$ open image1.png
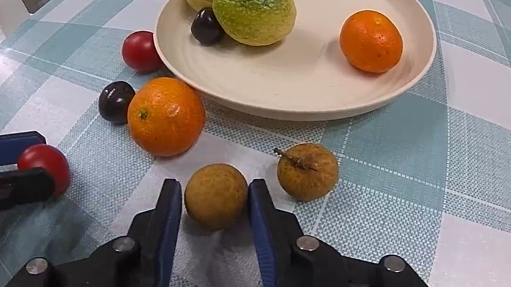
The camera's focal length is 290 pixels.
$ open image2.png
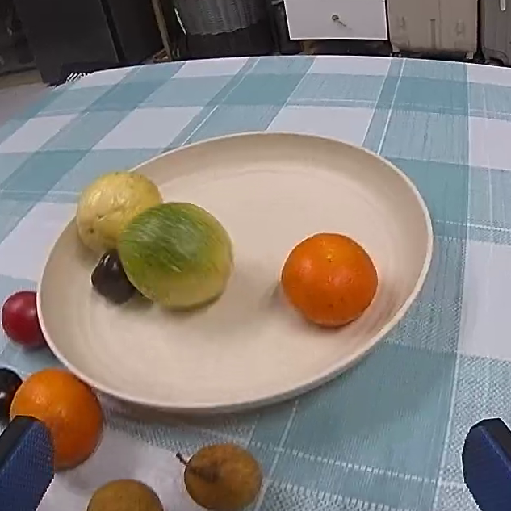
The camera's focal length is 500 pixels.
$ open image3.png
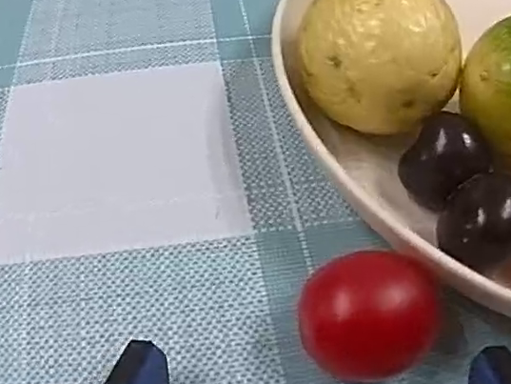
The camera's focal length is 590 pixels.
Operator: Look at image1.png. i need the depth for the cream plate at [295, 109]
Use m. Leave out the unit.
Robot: 0.125
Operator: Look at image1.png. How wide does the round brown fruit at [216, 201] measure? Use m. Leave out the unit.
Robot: 0.025
